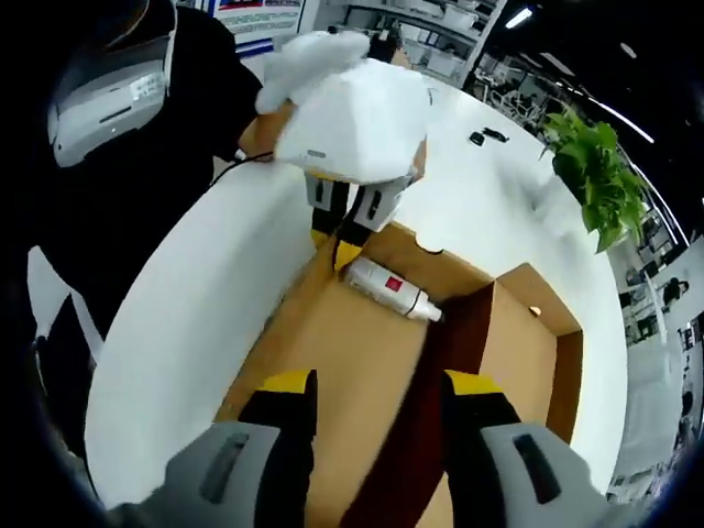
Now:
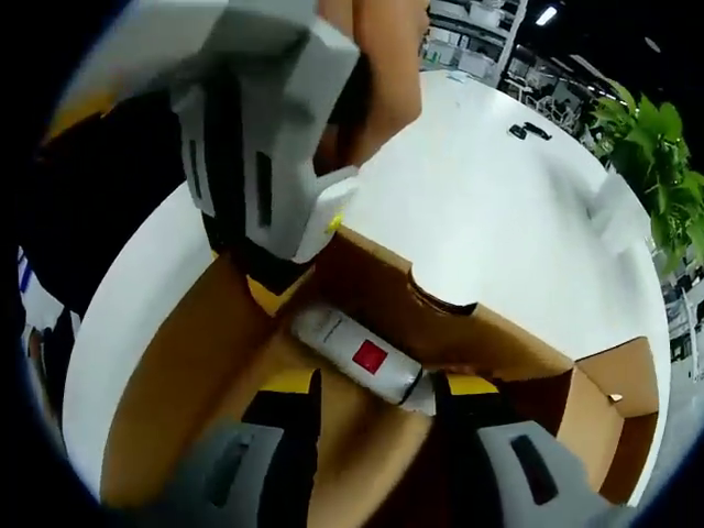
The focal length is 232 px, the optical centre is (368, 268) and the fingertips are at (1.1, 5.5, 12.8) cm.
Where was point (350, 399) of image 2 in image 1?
[376, 314]
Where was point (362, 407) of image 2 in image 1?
[383, 319]
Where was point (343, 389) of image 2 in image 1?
[371, 308]
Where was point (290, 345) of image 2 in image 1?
[342, 289]
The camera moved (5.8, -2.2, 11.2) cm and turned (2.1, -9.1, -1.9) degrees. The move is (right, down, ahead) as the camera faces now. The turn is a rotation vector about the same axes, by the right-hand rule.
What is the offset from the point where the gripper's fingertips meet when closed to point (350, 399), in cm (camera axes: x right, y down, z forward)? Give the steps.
Same point in image 1: (376, 314)
Lens distortion: too large to triangulate
Depth by eye ≈ 13.5 cm
Right of the camera ≈ -1.2 cm
Down from the camera ≈ 8.6 cm
Offset = (right, down, depth) - fingertips = (-1.2, 8.6, 13.5) - (1.1, 5.5, 12.8) = (-2.3, 3.1, 0.7) cm
If I closed now, would that point be between the fingertips? no
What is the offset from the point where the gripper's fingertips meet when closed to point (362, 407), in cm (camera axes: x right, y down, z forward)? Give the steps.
Same point in image 1: (383, 319)
Lens distortion: too large to triangulate
Depth by eye ≈ 13.3 cm
Right of the camera ≈ -0.4 cm
Down from the camera ≈ 9.1 cm
Offset = (right, down, depth) - fingertips = (-0.4, 9.1, 13.3) - (1.1, 5.5, 12.8) = (-1.5, 3.6, 0.5) cm
If I closed now, would that point be between the fingertips? no
